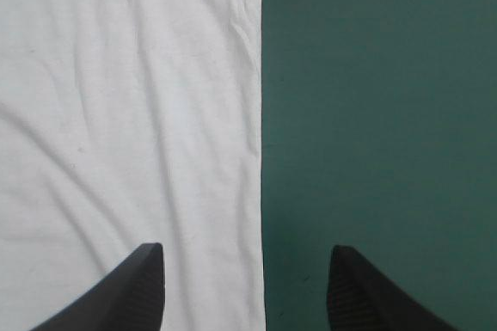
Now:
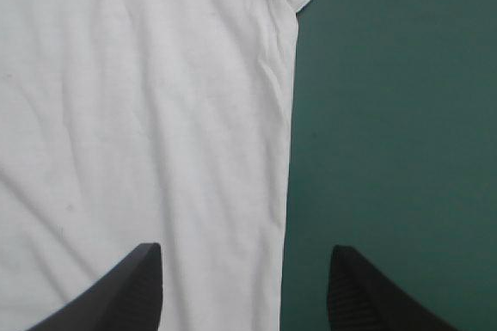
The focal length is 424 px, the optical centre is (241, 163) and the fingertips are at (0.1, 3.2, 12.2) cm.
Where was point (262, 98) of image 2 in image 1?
[236, 52]
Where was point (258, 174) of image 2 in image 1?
[236, 114]
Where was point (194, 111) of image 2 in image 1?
[181, 67]
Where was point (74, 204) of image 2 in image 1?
[84, 146]
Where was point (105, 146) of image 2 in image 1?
[109, 100]
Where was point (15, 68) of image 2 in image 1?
[36, 44]
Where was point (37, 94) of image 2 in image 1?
[54, 63]
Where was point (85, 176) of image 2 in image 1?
[93, 124]
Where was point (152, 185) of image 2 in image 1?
[149, 129]
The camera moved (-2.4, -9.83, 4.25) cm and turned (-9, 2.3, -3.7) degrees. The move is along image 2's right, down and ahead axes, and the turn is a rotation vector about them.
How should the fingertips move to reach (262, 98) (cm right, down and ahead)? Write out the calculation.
Same point in image 1: (236, 52)
Lens distortion: small
With the camera's turn undone = (236, 52) rotated by (9, -2.3, 3.7) degrees = (228, -24)
Disparity in y = -24 - 98 = -122 px
Pixels from centre = -24 - 163 = -187 px
Depth = (focal length * move down - pixels from centre * move ahead) / disparity = (424 * (-9.83) - (-187) * 4.25) / (-122) = (-4167.92 - (-794.75)) / (-122) = -3373.17 / (-122) = 27.6 cm
Right of the camera = (x - centre x) * depth / focal length = (262 - 241) * 27.6 / 424 = 1.4 cm
Down from the camera = (y - centre y) * depth / focal length = (98 - 163) * 27.6 / 424 = -4.2 cm
From the fingertips = (right, down, depth) - fingertips = (1.4, -4.2, 27.6) - (0.1, 3.2, 12.2) = (1.3, -7.4, 15.4) cm
Between the fingers? no
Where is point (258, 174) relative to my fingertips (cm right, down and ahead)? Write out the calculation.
Same point in image 1: (236, 114)
Lens distortion: small
With the camera's turn undone = (236, 114) rotated by (9, -2.3, 3.7) degrees = (224, 44)
Disparity in y = 44 - 174 = -130 px
Pixels from centre = 44 - 163 = -119 px
Depth = (focal length * move down - pixels from centre * move ahead) / disparity = (424 * (-9.83) - (-119) * 4.25) / (-130) = (-4167.92 - (-505.75)) / (-130) = -3662.17 / (-130) = 28.2 cm
Right of the camera = (x - centre x) * depth / focal length = (258 - 241) * 28.2 / 424 = 1.1 cm
Down from the camera = (y - centre y) * depth / focal length = (174 - 163) * 28.2 / 424 = 0.7 cm
From the fingertips = (right, down, depth) - fingertips = (1.1, 0.7, 28.2) - (0.1, 3.2, 12.2) = (1.0, -2.5, 16.0) cm
Between the fingers? no
